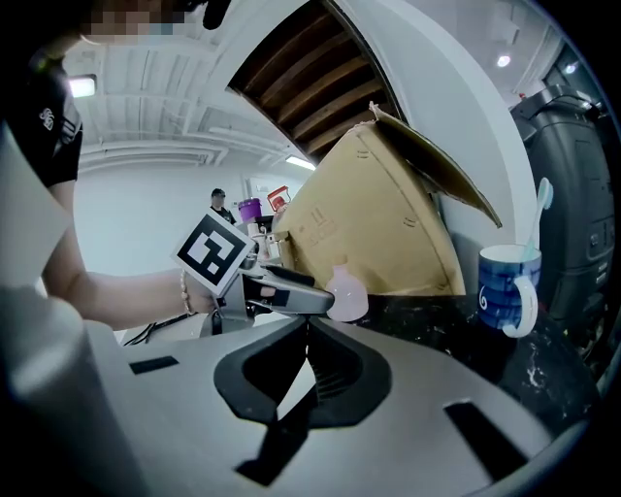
[request] I'd like the distance from the camera to the spot at (177, 235). In m, please. A rough figure will do.
[reply] 1.70 m
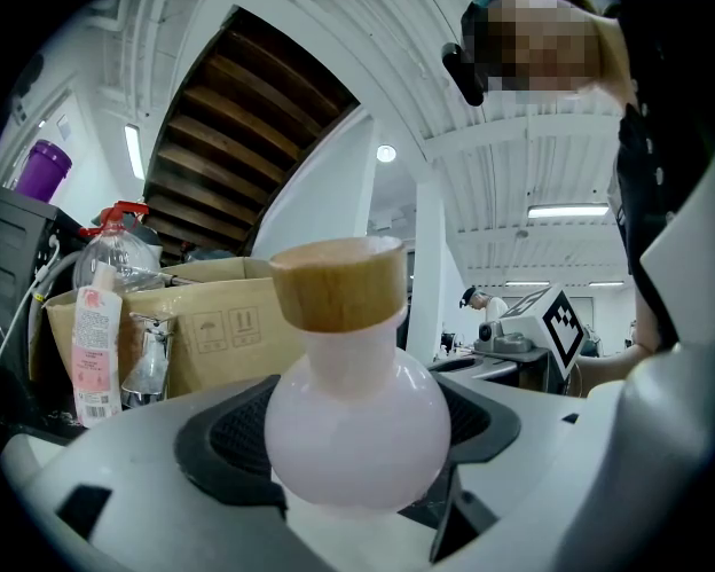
[request] I'd like the distance from the camera to the spot at (505, 371). In m, please. A rough figure will do.
[reply] 0.11 m
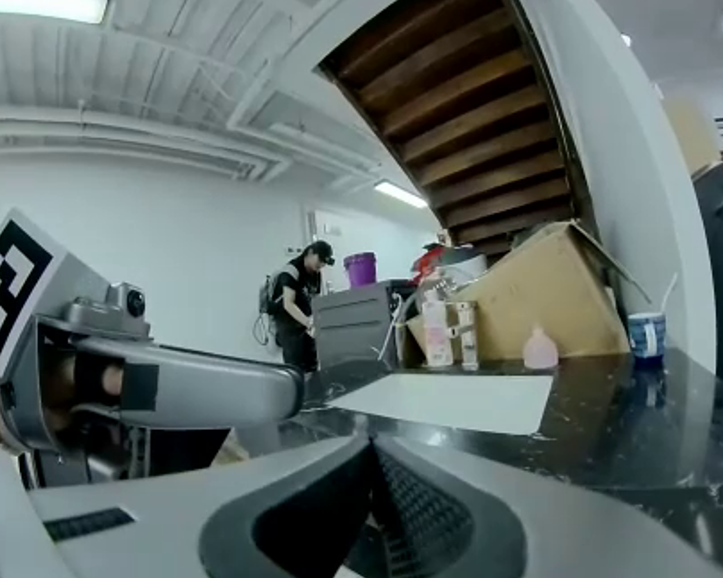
[request] I'd like the distance from the camera to the spot at (355, 301). In m, please. A rough figure will do.
[reply] 1.19 m
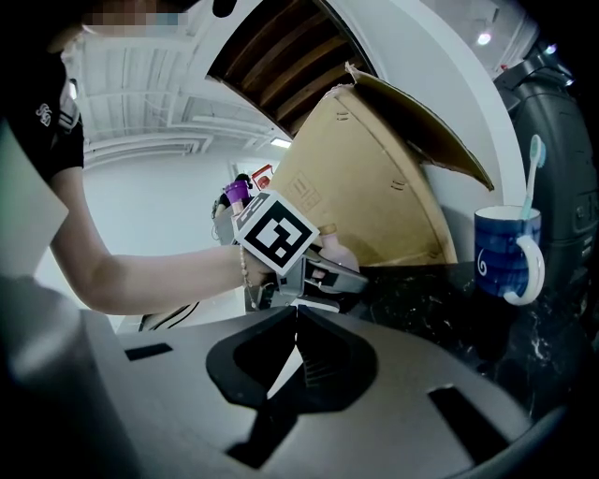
[request] I'd like the distance from the camera to the spot at (418, 230). In m, please. A rough figure will do.
[reply] 0.18 m
